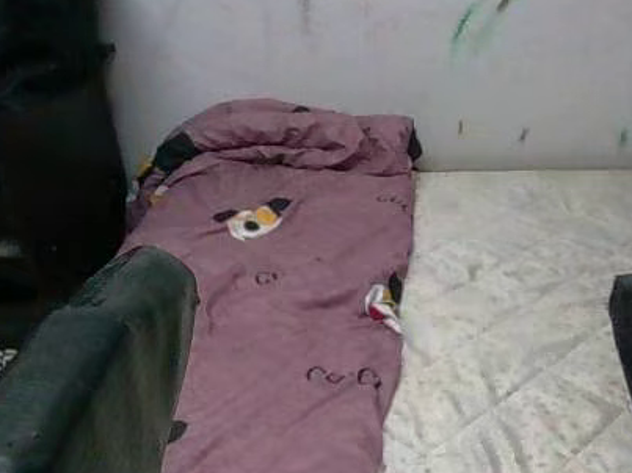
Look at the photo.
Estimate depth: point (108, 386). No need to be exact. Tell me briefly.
Its depth is about 7cm.
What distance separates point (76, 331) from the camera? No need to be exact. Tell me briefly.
About 7cm from the camera.
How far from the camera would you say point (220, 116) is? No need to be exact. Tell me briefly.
About 123cm from the camera.
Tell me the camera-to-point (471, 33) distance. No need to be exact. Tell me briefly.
That's 116cm.
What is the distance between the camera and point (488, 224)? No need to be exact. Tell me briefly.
Point (488, 224) sits about 103cm away.
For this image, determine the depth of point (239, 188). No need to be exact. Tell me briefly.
About 114cm from the camera.
